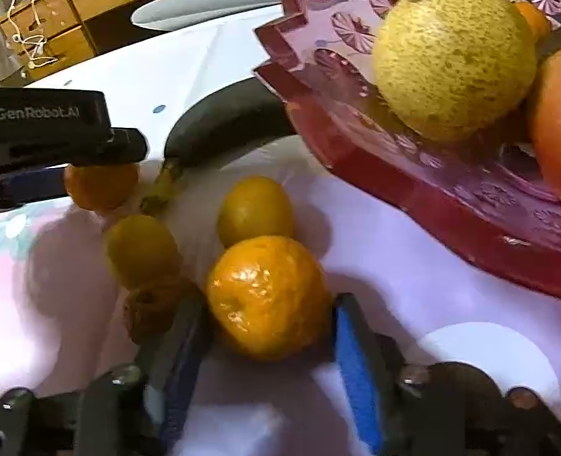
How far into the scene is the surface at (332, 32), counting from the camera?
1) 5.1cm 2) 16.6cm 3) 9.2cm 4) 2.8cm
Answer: 2
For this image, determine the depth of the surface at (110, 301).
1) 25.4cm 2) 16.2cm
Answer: 2
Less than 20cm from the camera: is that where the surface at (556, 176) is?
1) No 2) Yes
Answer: 2
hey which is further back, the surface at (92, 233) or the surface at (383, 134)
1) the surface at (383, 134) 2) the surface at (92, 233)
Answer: 2
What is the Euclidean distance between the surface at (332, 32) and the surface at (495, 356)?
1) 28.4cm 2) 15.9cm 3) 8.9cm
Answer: 2
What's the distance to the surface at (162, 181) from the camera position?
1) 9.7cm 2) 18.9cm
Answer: 2
